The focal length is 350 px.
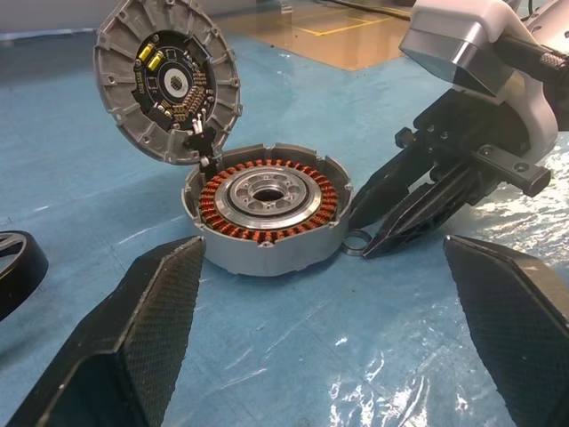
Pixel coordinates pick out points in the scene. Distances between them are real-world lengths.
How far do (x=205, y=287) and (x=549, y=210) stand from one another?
23.4 cm

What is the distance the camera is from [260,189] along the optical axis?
0.21m

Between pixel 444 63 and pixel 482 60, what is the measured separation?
16 millimetres

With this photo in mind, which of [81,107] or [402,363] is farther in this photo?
[81,107]

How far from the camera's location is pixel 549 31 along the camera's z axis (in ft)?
0.58

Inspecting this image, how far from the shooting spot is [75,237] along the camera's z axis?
20.8 cm

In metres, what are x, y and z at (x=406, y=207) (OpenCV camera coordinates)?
(0.065, -0.005, 0.187)

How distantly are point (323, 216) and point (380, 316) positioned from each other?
0.06 metres

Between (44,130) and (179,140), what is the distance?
0.648ft

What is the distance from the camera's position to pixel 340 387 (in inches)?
5.70

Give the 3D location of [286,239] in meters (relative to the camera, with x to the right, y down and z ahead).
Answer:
(0.001, 0.011, 0.163)

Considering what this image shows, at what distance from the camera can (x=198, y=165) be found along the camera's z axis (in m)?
0.21

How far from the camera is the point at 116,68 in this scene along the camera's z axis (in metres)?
0.17

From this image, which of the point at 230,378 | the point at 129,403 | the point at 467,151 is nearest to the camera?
the point at 129,403

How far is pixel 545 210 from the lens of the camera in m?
0.24

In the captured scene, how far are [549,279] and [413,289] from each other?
4.63 inches

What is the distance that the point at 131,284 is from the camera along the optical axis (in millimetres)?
72

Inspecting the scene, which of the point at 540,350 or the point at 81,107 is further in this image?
the point at 81,107

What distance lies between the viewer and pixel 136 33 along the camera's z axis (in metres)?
0.17

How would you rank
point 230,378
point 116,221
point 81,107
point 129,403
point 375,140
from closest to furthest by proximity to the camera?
point 129,403
point 230,378
point 116,221
point 375,140
point 81,107

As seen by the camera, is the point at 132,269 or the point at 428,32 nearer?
the point at 132,269

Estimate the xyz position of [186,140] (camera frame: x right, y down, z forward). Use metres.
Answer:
(-0.058, -0.044, 0.203)

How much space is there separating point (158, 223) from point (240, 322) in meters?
0.09
